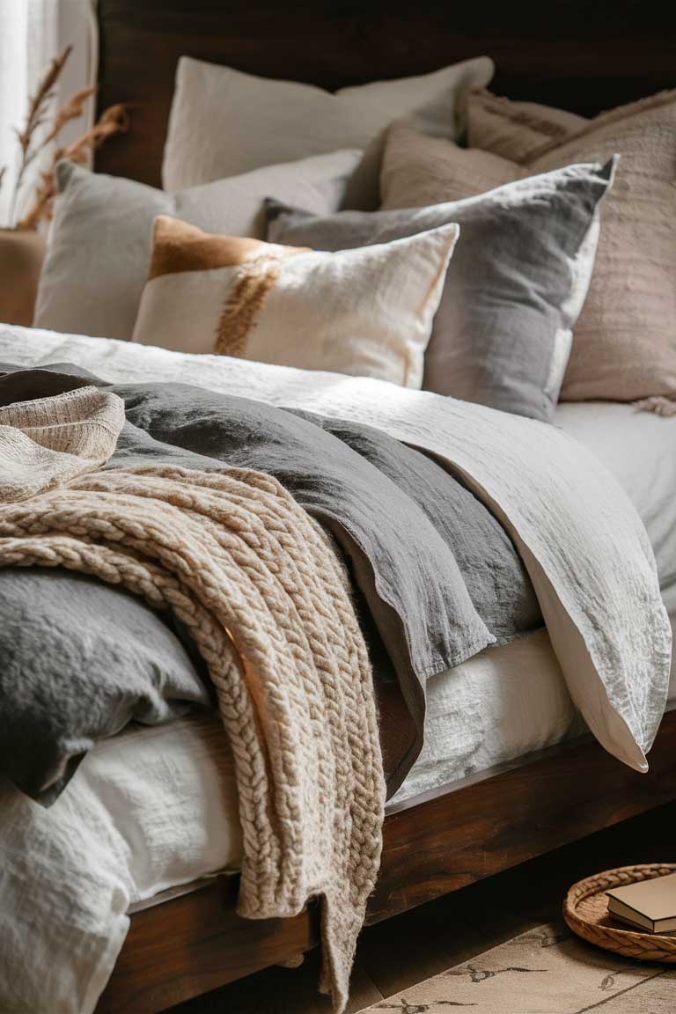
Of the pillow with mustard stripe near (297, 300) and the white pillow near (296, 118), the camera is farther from the white pillow.
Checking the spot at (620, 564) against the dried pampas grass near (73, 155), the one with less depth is the spot at (620, 564).
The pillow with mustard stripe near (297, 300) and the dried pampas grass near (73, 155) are 1.5 metres apart.
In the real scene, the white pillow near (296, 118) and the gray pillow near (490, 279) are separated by 1.0 metres, point to point.
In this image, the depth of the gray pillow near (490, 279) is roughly 2.7 metres.
